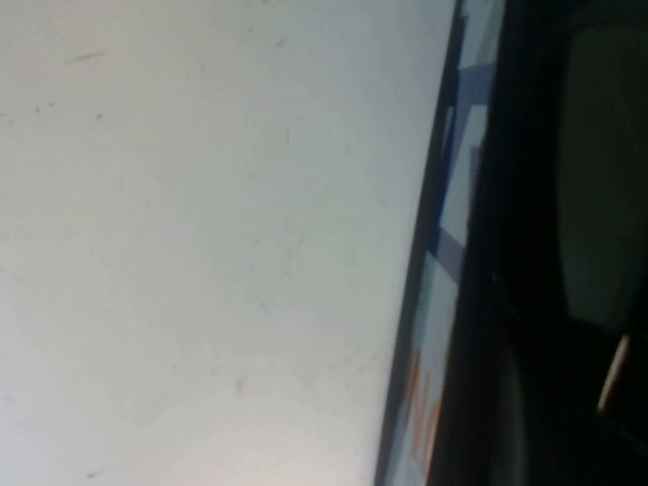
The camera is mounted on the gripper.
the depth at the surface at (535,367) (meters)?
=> 0.098 m or so.
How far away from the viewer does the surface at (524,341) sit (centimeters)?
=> Roughly 10.7 cm from the viewpoint.
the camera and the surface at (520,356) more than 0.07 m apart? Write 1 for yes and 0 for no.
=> 1
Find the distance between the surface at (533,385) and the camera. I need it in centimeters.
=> Its depth is about 9.2 cm.
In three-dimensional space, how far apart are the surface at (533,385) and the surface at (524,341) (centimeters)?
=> About 1.6 cm, straight-line.
